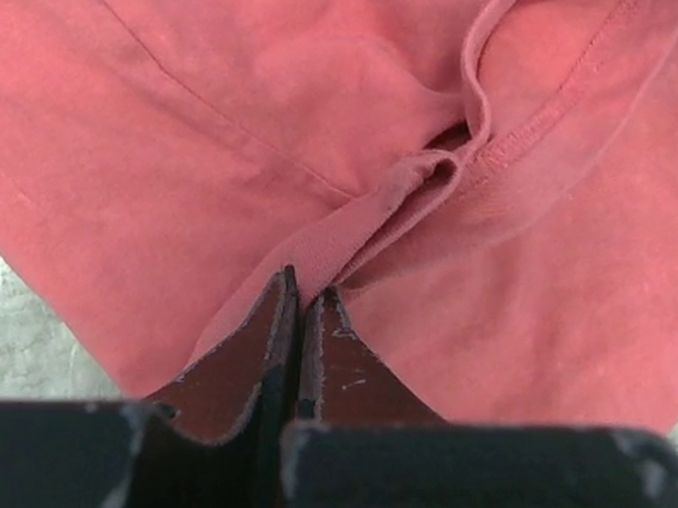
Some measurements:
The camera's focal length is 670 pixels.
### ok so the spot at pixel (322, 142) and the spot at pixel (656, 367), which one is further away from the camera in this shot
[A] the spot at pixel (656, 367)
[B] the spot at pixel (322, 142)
A

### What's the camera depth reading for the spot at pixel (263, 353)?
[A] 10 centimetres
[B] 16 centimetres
A

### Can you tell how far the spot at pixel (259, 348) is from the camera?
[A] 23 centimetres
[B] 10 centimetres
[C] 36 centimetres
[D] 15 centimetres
B

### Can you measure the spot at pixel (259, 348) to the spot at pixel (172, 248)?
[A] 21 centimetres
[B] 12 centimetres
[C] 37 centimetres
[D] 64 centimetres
B

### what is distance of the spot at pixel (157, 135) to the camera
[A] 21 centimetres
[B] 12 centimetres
A

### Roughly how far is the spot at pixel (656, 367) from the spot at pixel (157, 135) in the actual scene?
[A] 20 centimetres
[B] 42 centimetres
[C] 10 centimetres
A

